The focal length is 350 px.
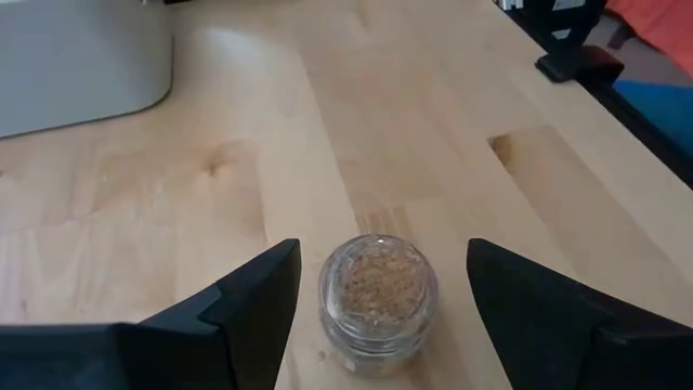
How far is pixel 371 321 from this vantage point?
103 millimetres

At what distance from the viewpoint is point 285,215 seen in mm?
191

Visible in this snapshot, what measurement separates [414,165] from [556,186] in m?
0.080

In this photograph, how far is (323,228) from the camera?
0.186m

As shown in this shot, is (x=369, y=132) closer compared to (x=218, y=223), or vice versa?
(x=218, y=223)

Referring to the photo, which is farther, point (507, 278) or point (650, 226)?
point (650, 226)

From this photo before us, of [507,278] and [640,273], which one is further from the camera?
[640,273]

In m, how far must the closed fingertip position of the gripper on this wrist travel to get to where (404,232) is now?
0.076

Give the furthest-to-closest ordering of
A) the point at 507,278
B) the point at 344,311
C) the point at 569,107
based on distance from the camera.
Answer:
the point at 569,107 > the point at 344,311 > the point at 507,278

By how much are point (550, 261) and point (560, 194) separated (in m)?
0.044

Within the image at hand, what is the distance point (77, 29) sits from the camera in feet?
0.610

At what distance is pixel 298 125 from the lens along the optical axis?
0.231 m

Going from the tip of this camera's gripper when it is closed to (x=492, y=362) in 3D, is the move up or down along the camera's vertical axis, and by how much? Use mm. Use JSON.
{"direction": "down", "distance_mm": 49}

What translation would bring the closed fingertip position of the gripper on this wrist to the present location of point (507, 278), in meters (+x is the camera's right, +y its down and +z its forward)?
(0.027, 0.000, -0.027)

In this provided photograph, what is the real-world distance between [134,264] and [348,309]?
0.424 ft

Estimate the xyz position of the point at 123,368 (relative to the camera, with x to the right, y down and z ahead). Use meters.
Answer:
(-0.025, 0.019, 0.038)

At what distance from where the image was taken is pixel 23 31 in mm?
181

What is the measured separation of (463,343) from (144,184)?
192mm

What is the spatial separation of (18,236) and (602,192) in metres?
0.320

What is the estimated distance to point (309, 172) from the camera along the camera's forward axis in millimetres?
208

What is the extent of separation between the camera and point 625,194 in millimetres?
193

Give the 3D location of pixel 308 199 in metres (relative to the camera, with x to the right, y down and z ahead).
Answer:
(-0.023, 0.001, 0.196)

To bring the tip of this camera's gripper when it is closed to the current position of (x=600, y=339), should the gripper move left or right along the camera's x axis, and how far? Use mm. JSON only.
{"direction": "right", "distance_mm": 30}

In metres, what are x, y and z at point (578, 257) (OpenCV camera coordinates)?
(0.113, 0.029, 0.172)

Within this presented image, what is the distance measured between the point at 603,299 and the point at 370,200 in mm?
135

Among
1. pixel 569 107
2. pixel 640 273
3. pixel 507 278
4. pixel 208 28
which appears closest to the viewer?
pixel 507 278

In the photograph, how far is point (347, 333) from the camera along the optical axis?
0.105m
